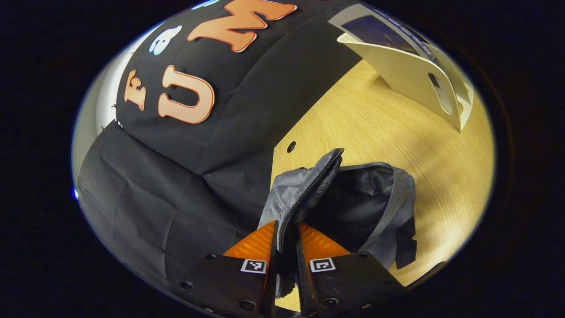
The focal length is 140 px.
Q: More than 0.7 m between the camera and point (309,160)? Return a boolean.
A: false
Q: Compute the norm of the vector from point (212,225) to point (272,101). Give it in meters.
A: roughly 0.801 m
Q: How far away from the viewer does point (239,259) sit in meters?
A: roughly 0.062 m
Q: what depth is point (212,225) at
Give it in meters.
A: roughly 0.668 m
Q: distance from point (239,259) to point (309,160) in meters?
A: roughly 0.383 m
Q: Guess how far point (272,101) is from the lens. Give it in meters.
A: roughly 0.548 m
